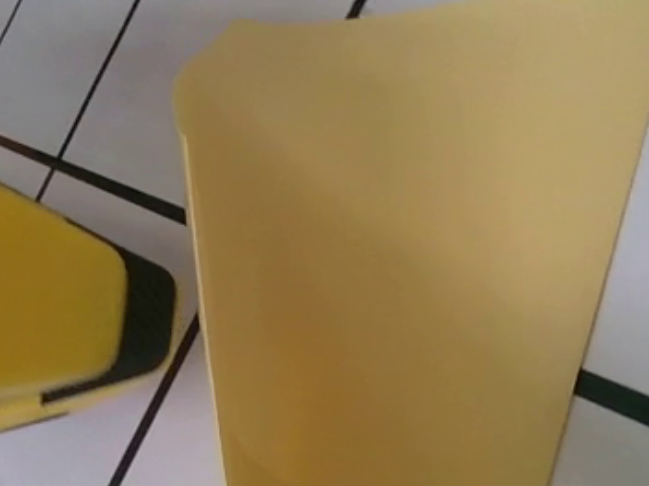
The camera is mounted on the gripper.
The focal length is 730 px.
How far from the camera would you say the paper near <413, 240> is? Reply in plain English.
Its depth is about 135 millimeters.
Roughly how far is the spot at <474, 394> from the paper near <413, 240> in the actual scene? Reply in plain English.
Best guess: 31 millimeters.
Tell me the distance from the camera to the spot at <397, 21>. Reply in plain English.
Roughly 160 millimeters from the viewpoint.
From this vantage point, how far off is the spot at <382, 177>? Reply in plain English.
I'd estimate 144 millimeters.
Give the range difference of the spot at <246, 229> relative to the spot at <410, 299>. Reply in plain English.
Estimated 29 millimeters.
